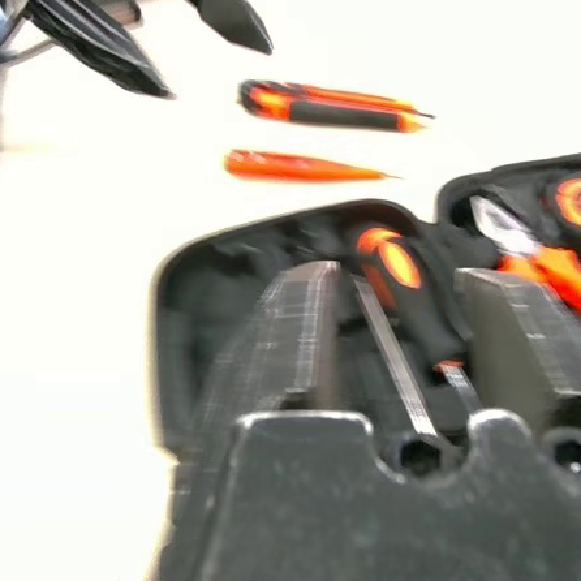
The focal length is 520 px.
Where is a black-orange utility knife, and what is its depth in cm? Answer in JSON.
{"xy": [326, 103], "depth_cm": 37.3}
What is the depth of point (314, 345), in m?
0.07
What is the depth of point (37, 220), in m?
0.30
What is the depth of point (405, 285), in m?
0.25
